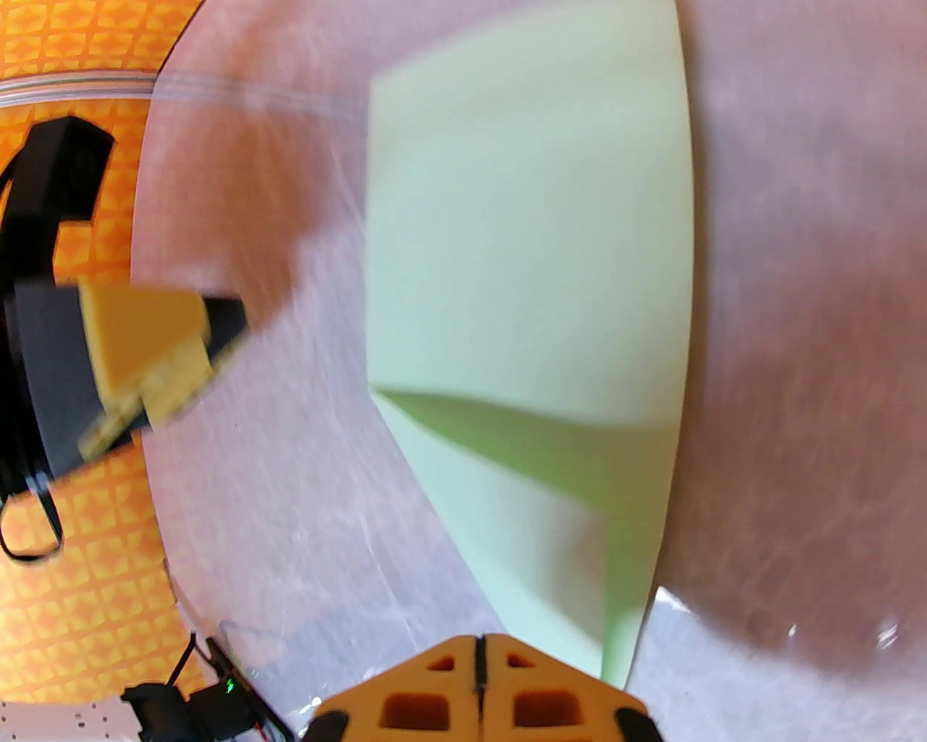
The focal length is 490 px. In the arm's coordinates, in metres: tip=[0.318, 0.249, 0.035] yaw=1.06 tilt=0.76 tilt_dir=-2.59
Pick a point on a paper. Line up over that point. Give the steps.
Paper: at (529, 181)
Where the gripper would land: (563, 578)
Offset right in the picture ≈ -0.009 m
Offset up in the picture ≈ 0.097 m
Picture right, in the arm's axes = (cos(yaw), sin(yaw)) = (cos(1.06), sin(1.06)) = (0.489, 0.872)
Picture up, in the arm's axes = (-sin(yaw), cos(yaw)) = (-0.872, 0.489)
Move = offset right * picture right + offset up * picture up = -0.009 * (0.489, 0.872) + 0.097 * (-0.872, 0.489) = (-0.089, 0.040) m
Target = tip + move = (0.318, 0.249) + (-0.089, 0.040) = (0.229, 0.289) m
Length of the move = sqrt((-0.089)^2 + 0.040^2) = 0.098 m
Lined up before moving (within 0.02 m)? 0.098 >= 0.02, so no
